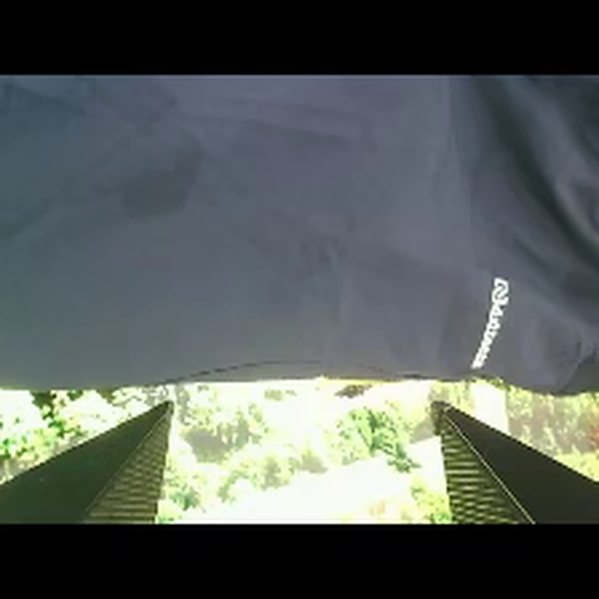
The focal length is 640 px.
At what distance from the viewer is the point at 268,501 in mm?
323

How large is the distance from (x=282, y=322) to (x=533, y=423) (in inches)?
7.58

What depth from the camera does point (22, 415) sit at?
0.273 metres

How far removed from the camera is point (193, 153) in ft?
0.996

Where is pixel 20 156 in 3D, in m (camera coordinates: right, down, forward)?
(-0.109, -0.065, 0.270)

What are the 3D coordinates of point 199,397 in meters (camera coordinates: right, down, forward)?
(-0.039, 0.042, 0.310)

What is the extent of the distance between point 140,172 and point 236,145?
5.0cm

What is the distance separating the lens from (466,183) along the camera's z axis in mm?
363

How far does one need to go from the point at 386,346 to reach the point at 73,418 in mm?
162

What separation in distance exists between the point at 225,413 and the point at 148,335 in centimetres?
5.7

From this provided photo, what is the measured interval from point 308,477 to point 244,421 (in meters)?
0.048

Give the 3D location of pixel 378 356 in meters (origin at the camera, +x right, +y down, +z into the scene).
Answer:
(0.053, 0.025, 0.342)

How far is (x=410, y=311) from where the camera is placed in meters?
0.346

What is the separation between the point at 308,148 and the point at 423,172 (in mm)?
69

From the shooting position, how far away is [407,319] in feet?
1.134

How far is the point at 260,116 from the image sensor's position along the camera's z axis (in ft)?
1.044

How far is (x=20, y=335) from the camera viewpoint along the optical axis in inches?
10.49

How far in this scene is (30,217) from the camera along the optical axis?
0.272 metres
